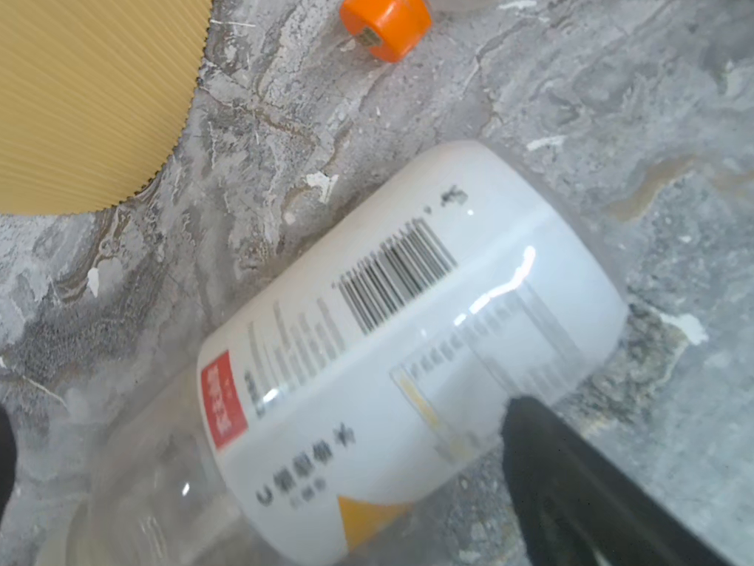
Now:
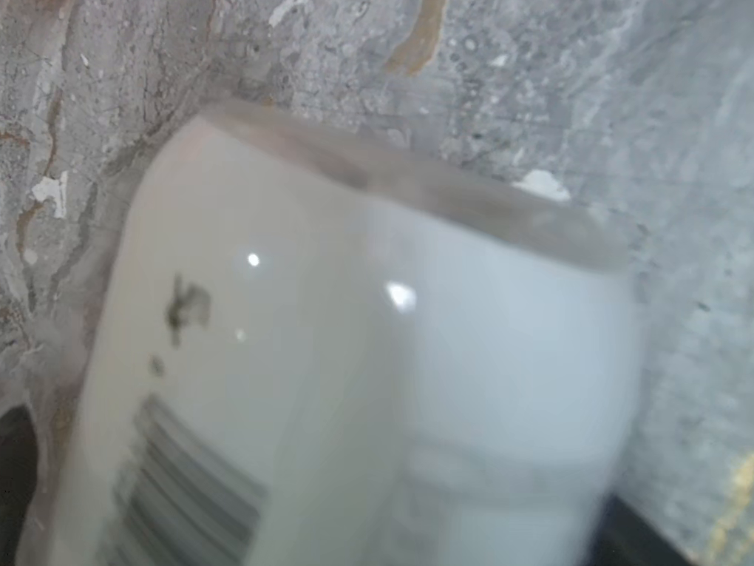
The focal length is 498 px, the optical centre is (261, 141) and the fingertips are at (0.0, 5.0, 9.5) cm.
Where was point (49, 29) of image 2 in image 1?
[357, 80]
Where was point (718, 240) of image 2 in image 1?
out of view
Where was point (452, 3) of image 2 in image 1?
[664, 190]
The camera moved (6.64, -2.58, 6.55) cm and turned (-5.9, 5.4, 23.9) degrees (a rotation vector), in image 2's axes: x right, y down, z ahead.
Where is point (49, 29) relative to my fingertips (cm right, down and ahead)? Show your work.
Match in image 1: (357, 80)
Lens distortion: small
Corrected for the turn = (357, 80) rotated by (5.9, -5.4, -23.9) degrees = (268, 5)
Parallax in x = 268 − 49 = 219 px
Pixels from centre = 268 − 261 = 7 px
Depth = (focal length × move right − pixels from centre × move ahead) / parallax = (498 × 6.64 − 7 × 6.55) / 219 = (3306.72 − 45.85) / 219 = 3260.87 / 219 = 14.9 cm
Right of the camera ≈ -6.3 cm
Down from the camera ≈ -3.2 cm
From the fingertips = (right, down, depth) − fingertips = (-6.3, -3.2, 14.9) − (0.0, 5.0, 9.5) = (-6.3, -8.2, 5.4) cm
Would the fingertips close on that exact spot? no
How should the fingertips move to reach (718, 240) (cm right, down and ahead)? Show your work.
Match in image 1: out of view, so can't triangulate
Depth by eye ≈ 8.6 cm
Right of the camera = (x − centre x) × depth / focal length = (718 − 261) × 8.6 / 498 = 7.9 cm
Down from the camera = (y − centre y) × depth / focal length = (240 − 141) × 8.6 / 498 = 1.7 cm
From the fingertips = (right, down, depth) − fingertips = (7.9, 1.7, 8.6) − (0.0, 5.0, 9.5) = (7.9, -3.3, -0.9) cm
Would the fingertips close on that exact spot? no
